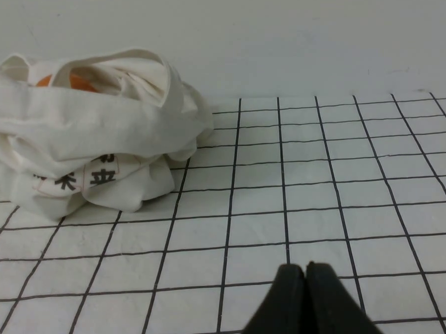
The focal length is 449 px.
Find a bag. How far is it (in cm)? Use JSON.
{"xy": [82, 138], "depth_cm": 32.2}
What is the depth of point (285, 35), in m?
0.52
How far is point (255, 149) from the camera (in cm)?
47.4
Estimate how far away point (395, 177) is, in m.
0.43
